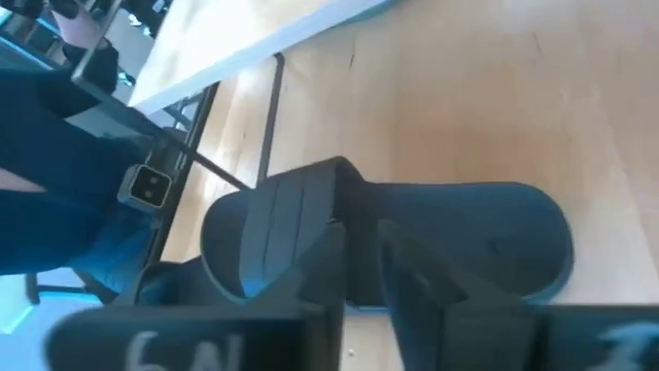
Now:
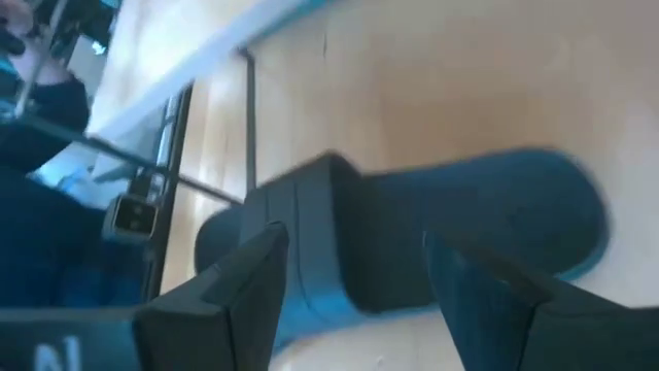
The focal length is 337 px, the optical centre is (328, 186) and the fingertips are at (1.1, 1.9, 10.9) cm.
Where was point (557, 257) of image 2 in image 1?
[523, 282]
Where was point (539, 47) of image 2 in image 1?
[546, 96]
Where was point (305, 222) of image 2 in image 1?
[306, 214]
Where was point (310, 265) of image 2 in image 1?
[304, 252]
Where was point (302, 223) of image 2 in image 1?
[304, 215]
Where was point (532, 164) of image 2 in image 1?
[516, 198]
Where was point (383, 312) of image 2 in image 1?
[362, 306]
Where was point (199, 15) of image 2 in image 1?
[248, 21]
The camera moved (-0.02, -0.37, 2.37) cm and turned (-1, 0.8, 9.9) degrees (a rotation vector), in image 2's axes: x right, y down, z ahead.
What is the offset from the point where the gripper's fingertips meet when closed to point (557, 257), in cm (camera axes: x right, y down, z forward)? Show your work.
Same point in image 1: (523, 282)
Lens distortion: small
With the camera's turn undone = (523, 282) rotated by (1, -0.8, -9.9) degrees = (529, 241)
Disparity in x = 529 - 557 = -28 px
Pixels from centre = 529 - 328 = 201 px
Depth = (focal length * move right - pixels from centre * move ahead) / disparity = (337 * (-0.02) - 201 * 2.37) / (-28) = (-6.74 - 476.37) / (-28) = -483.11 / (-28) = 17.3 cm
Right of the camera ≈ 12.0 cm
Down from the camera ≈ 3.7 cm
From the fingertips = (right, down, depth) - fingertips = (12.0, 3.7, 17.3) - (1.1, 1.9, 10.9) = (10.9, 1.8, 6.4) cm
Between the fingers? no
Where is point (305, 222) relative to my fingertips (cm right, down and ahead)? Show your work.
Same point in image 1: (306, 214)
Lens distortion: small
With the camera's turn undone = (306, 214) rotated by (1, -0.8, -9.9) degrees = (306, 212)
Disparity in y = 212 - 222 = -10 px
Pixels from centre = 212 - 186 = 26 px
Depth = (focal length * move down - pixels from centre * move ahead) / disparity = (337 * (-0.37) - 26 * 2.37) / (-10) = (-124.69 - 61.62) / (-10) = -186.31 / (-10) = 18.6 cm
Right of the camera = (x - centre x) * depth / focal length = (305 - 328) * 18.6 / 337 = -1.3 cm
Down from the camera = (y - centre y) * depth / focal length = (222 - 186) * 18.6 / 337 = 2.0 cm
From the fingertips = (right, down, depth) - fingertips = (-1.3, 2.0, 18.6) - (1.1, 1.9, 10.9) = (-2.4, 0.1, 7.7) cm
Between the fingers? no
